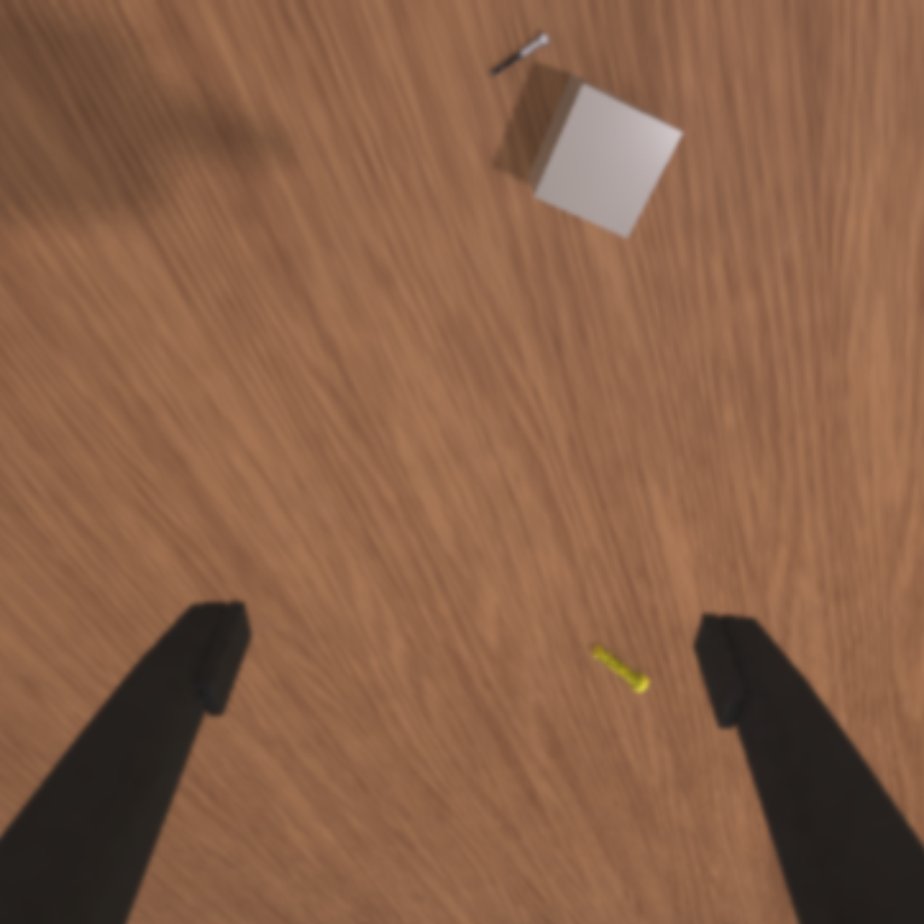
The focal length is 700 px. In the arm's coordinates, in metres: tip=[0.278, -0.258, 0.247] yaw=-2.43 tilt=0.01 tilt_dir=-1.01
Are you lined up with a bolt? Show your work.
Bolt: pixel (523, 52)
Spot straight below the gripper: (483, 196)
Error right in the picture ≈ 0.014 m
Error up in the picture ≈ 0.054 m
Picture right, in the arm's axes = (cos(yaw), sin(yaw)) = (cos(-2.43), sin(-2.43)) = (-0.757, -0.653)
Picture up, in the arm's axes = (-sin(yaw), cos(yaw)) = (0.653, -0.757)
Move = error right * picture right + error up * picture up = 0.014 * (-0.757, -0.653) + 0.054 * (0.653, -0.757) = (0.025, -0.050) m
Target = tip + move = (0.278, -0.258) + (0.025, -0.050) = (0.303, -0.308) m
Length of the move = sqrt(0.025^2 + (-0.050)^2) = 0.056 m
Lined up (within 0.02 m)? 0.056 >= 0.02, so no
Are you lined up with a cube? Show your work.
Cube: pixel (602, 157)
Spot straight below the gripper: (483, 196)
Error right in the picture ≈ 0.043 m
Error up in the picture ≈ 0.024 m
Picture right, in the arm's axes = (cos(yaw), sin(yaw)) = (cos(-2.43), sin(-2.43)) = (-0.757, -0.653)
Picture up, in the arm's axes = (-sin(yaw), cos(yaw)) = (0.653, -0.757)
Move = error right * picture right + error up * picture up = 0.043 * (-0.757, -0.653) + 0.024 * (0.653, -0.757) = (-0.017, -0.046) m
Target = tip + move = (0.278, -0.258) + (-0.017, -0.046) = (0.261, -0.304) m
Length of the move = sqrt((-0.017)^2 + (-0.046)^2) = 0.049 m
Lined up (within 0.02 m)? 0.049 >= 0.02, so no
